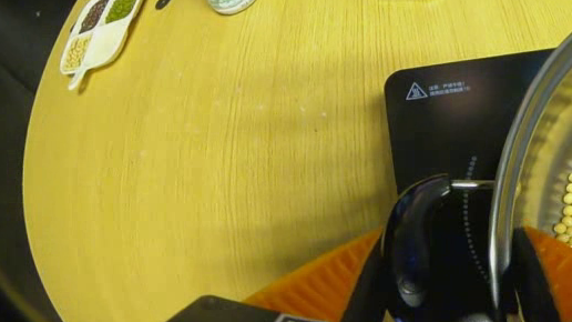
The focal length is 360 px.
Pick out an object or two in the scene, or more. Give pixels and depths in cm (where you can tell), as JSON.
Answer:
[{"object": "black induction cooktop", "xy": [450, 110], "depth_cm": 19.5}, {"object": "small divided dish", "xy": [104, 27]}, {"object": "round wooden table", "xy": [218, 149], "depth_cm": 30.3}]

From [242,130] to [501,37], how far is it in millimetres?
235

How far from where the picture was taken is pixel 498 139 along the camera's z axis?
6.96 inches

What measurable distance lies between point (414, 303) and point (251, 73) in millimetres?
258

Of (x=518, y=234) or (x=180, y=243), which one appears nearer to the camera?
(x=518, y=234)

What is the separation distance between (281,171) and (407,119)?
110 mm

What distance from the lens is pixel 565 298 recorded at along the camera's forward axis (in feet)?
0.24

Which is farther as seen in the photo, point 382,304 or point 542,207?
point 542,207

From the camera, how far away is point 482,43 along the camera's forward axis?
0.770 ft

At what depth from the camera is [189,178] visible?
1.008 feet

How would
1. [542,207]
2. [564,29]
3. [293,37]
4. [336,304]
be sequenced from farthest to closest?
[293,37] > [564,29] > [542,207] > [336,304]

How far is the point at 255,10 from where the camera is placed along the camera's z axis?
1.127ft

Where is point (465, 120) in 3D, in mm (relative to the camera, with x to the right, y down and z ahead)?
(106, -26, 190)

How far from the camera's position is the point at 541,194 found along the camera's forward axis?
144 mm

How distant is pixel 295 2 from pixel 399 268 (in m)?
0.30

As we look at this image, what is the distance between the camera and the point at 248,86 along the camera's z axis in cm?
31.2

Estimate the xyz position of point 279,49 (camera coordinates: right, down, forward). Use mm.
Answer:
(-9, -112, 312)

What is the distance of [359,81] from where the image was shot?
26.9 centimetres
